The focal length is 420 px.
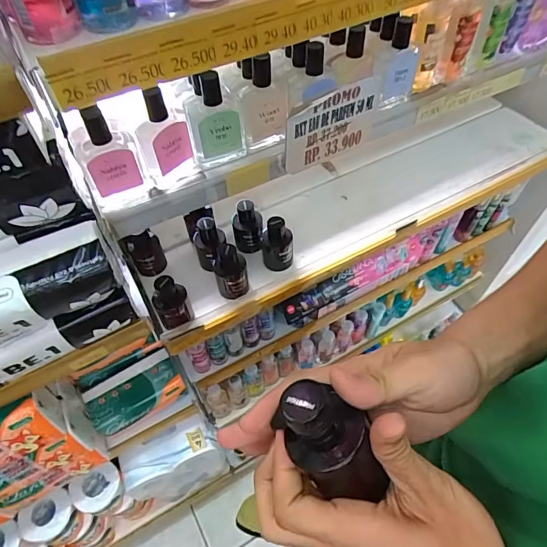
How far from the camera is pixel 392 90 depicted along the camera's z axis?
0.54 m

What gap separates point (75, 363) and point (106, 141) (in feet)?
1.02

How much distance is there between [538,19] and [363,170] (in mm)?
357

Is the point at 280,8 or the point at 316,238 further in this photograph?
the point at 316,238

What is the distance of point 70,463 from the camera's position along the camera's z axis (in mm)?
722

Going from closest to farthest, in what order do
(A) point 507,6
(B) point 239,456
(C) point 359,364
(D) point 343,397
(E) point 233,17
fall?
(D) point 343,397, (C) point 359,364, (E) point 233,17, (A) point 507,6, (B) point 239,456

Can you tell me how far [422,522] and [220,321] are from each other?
444 millimetres

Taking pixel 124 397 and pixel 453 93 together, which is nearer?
pixel 453 93

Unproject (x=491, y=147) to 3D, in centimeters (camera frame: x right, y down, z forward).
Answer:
(46.1, -26.6, 88.9)

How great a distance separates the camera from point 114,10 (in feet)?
1.08

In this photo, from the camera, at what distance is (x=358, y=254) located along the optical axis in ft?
2.39

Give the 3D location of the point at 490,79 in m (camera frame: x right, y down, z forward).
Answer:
(0.308, -0.276, 0.596)

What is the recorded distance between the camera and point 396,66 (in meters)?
0.52

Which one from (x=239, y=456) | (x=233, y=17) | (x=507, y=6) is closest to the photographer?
(x=233, y=17)

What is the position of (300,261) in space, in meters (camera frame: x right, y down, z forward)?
(0.045, -0.021, 0.713)

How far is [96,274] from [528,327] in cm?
40.0

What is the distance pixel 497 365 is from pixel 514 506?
9.1cm

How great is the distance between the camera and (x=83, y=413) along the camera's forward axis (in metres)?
0.77

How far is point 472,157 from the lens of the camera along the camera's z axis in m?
0.88

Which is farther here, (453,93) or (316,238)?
(316,238)

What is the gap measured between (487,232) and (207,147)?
2.728 ft

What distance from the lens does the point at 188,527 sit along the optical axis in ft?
3.84

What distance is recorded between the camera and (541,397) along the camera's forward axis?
0.926 ft
